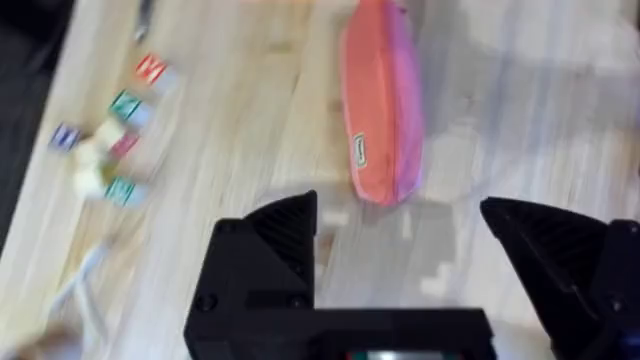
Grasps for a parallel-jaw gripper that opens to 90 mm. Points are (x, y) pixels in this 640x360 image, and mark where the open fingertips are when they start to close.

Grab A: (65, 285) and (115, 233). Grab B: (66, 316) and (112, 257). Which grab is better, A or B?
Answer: A

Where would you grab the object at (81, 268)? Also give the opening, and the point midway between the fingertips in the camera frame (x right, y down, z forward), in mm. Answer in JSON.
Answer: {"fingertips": [[79, 248], [98, 267]], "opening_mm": 36, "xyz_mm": [-282, 91, 450]}

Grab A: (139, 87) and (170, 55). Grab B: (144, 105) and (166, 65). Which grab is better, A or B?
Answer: A

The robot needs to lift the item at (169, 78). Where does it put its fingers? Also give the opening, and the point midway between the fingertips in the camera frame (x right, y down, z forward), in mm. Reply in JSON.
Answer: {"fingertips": [[144, 87], [168, 59]], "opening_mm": 48, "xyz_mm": [-206, -142, 468]}

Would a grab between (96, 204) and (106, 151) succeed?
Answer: No

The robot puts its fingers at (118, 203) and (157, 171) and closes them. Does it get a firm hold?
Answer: No

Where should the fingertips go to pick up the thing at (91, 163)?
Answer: [[69, 167], [132, 164]]

